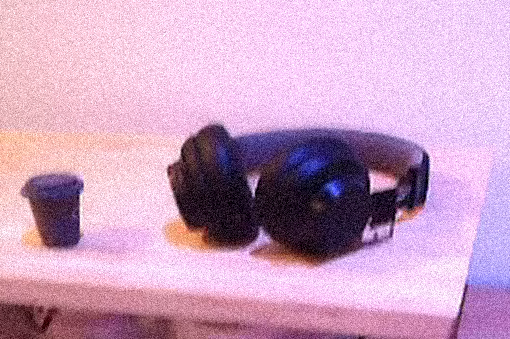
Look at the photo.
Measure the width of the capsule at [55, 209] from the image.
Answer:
28 millimetres
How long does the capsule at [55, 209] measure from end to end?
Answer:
47 millimetres
